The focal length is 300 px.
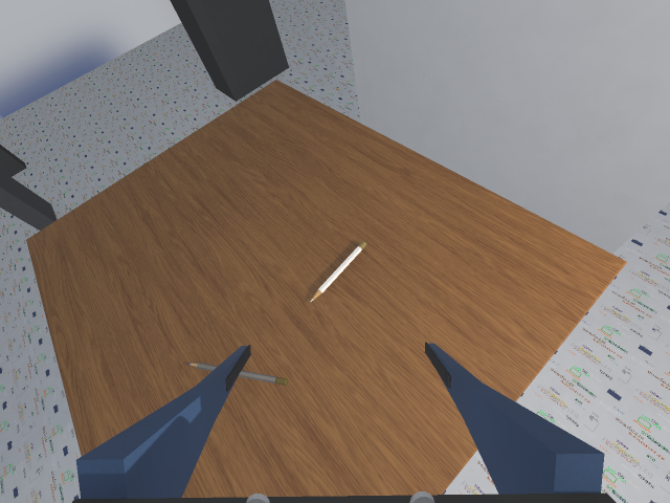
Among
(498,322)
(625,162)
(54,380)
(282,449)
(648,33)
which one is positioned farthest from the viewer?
(54,380)

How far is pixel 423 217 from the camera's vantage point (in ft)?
1.501

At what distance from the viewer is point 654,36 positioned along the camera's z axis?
410 millimetres

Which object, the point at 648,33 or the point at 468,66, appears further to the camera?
the point at 468,66

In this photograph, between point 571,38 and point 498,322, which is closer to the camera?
point 498,322

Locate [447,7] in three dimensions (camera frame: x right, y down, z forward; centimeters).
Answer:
(21.8, -47.1, 58.9)

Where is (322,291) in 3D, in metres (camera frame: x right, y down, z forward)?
(-0.016, 0.055, 0.417)

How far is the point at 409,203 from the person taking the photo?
47.6 centimetres

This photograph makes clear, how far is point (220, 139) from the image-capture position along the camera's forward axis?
0.662 metres

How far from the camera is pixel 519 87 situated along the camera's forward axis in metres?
0.584

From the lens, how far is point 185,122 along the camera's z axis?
8.179 ft

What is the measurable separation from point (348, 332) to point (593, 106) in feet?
1.836

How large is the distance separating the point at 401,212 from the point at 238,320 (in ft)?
0.945

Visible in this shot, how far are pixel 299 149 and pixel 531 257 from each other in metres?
0.433

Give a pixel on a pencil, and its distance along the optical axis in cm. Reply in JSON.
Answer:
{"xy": [339, 269], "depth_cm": 42.7}

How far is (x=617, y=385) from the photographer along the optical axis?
1.053 meters

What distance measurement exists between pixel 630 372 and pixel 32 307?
2841 millimetres

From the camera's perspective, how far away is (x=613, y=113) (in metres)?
0.499
